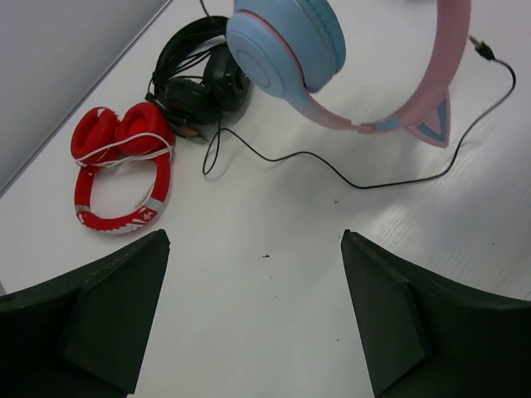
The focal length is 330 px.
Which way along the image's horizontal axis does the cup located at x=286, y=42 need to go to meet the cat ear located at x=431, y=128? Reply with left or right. Right
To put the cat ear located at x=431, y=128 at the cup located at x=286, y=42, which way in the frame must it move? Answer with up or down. Up
